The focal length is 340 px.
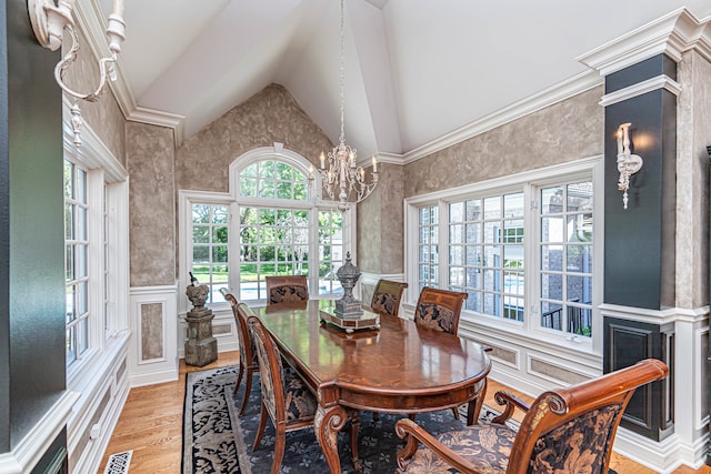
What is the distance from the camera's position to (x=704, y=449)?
217 centimetres

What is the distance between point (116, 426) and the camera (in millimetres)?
2547

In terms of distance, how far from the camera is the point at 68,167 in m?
2.19

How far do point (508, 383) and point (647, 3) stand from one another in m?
3.17

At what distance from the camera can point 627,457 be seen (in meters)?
2.22

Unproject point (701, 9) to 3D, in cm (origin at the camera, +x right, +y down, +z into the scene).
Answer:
(214, -141, 207)

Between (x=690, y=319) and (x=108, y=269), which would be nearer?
(x=690, y=319)

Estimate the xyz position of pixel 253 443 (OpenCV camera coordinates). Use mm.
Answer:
(-693, 1409, 2285)

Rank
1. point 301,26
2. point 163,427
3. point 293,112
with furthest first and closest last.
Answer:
point 293,112 → point 301,26 → point 163,427

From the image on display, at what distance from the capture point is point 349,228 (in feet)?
17.5

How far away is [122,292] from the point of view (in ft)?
10.4

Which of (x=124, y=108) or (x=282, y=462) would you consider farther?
(x=124, y=108)

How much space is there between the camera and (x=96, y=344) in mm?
2533

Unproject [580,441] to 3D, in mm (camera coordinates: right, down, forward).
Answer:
(718, 652, 1069)

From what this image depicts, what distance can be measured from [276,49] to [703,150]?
3.88 m

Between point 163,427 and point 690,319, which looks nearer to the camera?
point 690,319

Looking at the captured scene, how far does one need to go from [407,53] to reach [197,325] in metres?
3.89

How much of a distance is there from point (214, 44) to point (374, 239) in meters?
2.98

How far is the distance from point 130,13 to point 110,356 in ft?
8.07

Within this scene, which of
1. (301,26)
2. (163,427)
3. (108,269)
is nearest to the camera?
(163,427)

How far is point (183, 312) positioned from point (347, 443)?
9.54 feet

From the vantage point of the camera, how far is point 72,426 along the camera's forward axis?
1676 millimetres

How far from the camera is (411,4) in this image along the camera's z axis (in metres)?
3.24
